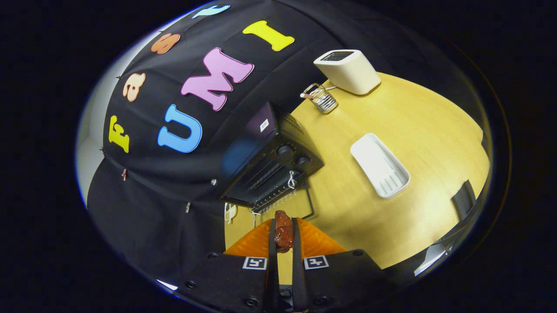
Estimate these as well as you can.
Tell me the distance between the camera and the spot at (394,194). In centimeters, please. 20.0 cm
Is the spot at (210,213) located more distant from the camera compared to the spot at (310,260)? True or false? true
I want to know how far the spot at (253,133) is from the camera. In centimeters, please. 38.9 cm
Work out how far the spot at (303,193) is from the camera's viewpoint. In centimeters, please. 40.7 cm
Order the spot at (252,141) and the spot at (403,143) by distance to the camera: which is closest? the spot at (403,143)
